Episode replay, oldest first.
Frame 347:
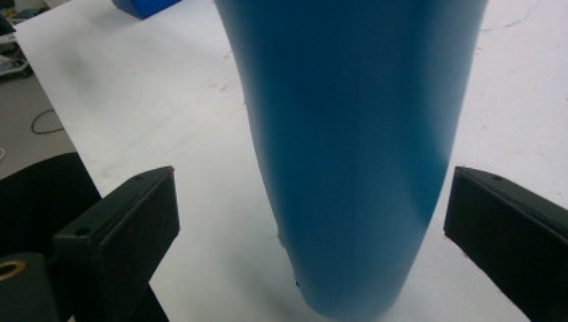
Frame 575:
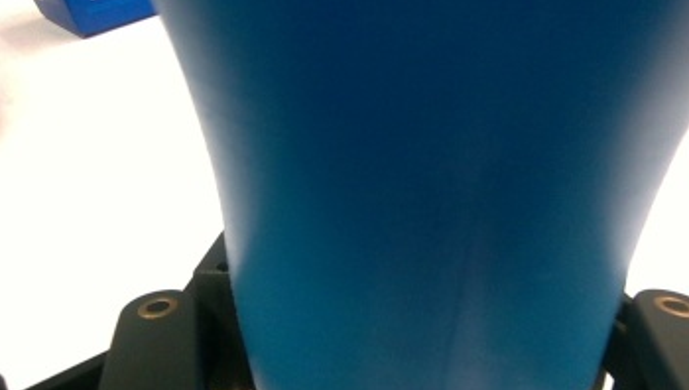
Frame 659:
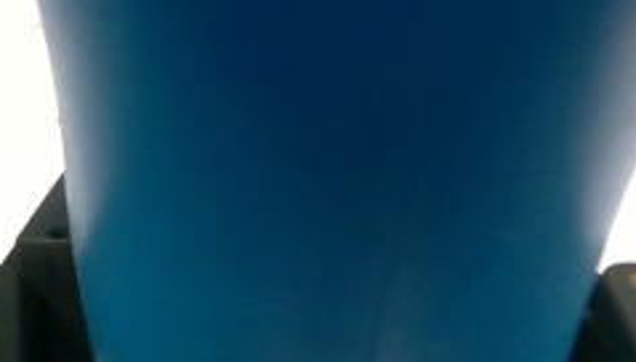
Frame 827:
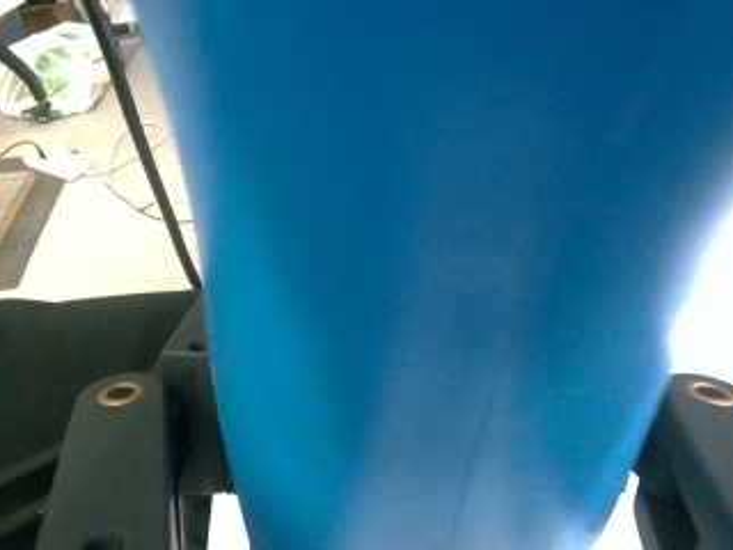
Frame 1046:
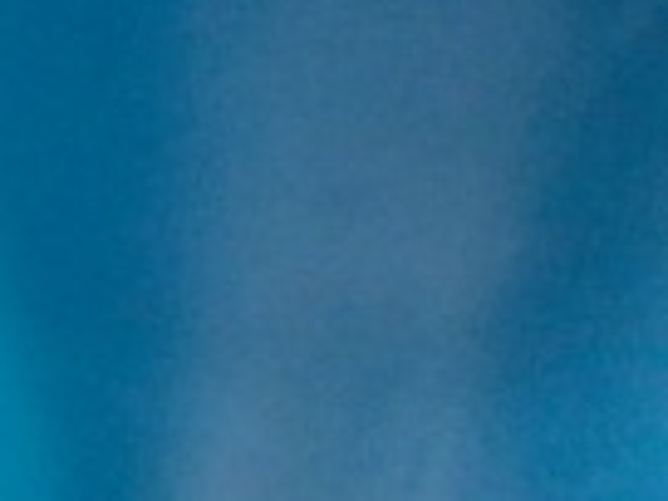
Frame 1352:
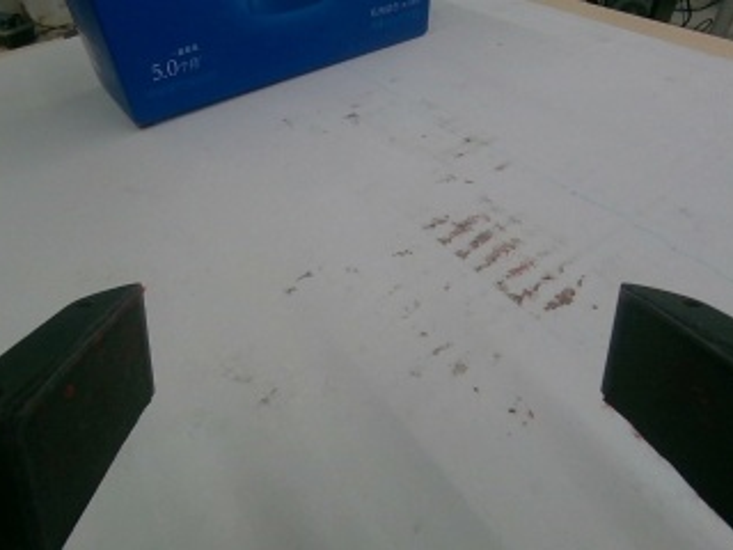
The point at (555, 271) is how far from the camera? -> Looks like 0.216 meters.
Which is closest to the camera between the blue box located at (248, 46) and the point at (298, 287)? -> I'd say the point at (298, 287).
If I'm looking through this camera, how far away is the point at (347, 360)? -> 0.190 meters or so.
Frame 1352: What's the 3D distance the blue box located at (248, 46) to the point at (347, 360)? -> Straight line: 0.239 meters.
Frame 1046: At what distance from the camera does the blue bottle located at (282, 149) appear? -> Somewhere near 0.044 meters.
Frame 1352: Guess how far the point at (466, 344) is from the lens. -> The depth is 0.192 meters.
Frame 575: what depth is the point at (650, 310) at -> I'd estimate 0.070 meters.
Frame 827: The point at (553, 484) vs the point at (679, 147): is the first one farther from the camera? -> Yes.
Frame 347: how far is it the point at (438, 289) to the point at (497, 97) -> Just about 0.172 meters.
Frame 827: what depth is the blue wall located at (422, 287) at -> It's about 0.048 meters away.
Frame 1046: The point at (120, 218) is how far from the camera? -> Depth: 0.045 meters.
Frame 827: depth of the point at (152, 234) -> Close to 1.995 meters.
